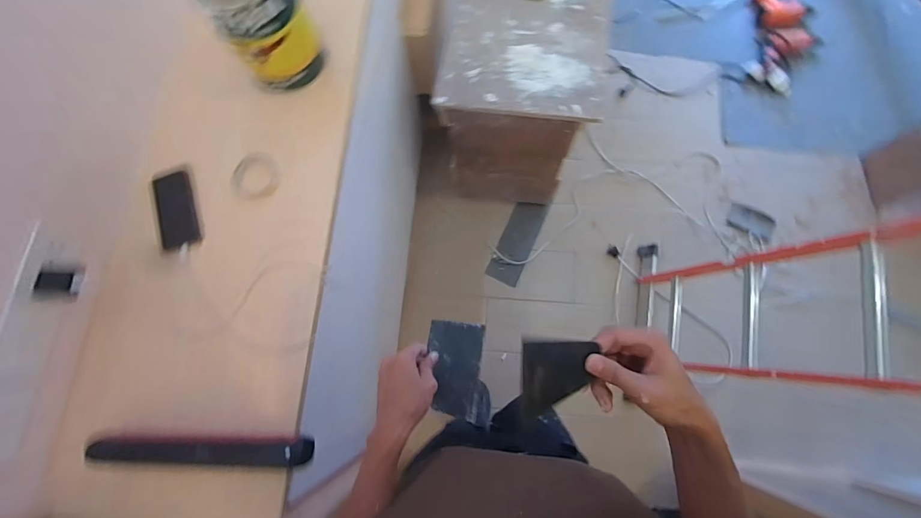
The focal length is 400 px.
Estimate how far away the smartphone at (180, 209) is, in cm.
78.6
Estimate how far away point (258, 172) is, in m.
0.781
